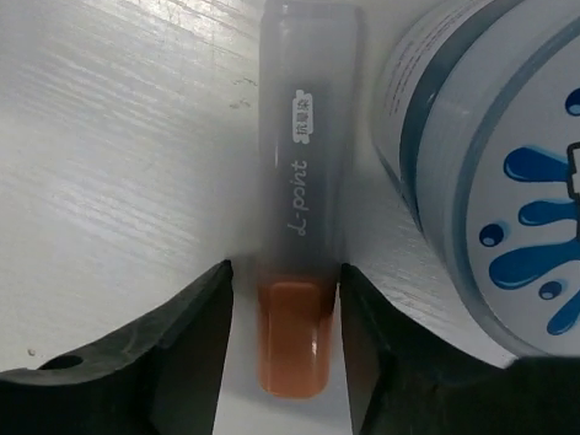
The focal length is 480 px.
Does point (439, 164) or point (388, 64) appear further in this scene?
point (388, 64)

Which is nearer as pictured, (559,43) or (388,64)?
(559,43)

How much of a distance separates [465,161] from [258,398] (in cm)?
13.0

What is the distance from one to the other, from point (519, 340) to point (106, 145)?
112 millimetres

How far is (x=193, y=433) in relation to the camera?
0.326ft

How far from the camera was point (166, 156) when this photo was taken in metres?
0.14

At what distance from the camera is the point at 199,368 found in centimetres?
10.3

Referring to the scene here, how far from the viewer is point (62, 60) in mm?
125

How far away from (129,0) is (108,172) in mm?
46

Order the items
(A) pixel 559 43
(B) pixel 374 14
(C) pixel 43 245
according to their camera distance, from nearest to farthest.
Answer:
1. (A) pixel 559 43
2. (B) pixel 374 14
3. (C) pixel 43 245

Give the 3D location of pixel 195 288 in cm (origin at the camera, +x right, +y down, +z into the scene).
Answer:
(-2.4, 1.8, 12.2)

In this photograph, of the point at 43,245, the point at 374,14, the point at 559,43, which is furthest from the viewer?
the point at 43,245

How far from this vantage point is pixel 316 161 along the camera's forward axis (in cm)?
12.5

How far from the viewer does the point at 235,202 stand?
0.461 feet

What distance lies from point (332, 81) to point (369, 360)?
0.07 m

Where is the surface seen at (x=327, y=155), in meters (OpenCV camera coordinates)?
(0.010, -0.016, 0.125)

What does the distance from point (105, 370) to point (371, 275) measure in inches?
3.74

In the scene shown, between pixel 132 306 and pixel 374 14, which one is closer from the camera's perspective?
pixel 374 14

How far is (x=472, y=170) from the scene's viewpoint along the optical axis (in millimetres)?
67

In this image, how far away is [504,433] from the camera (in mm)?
34

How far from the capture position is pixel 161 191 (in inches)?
5.49

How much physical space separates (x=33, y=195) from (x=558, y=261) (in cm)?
13.4

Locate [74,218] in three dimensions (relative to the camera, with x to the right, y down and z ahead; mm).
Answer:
(-63, 0, 142)
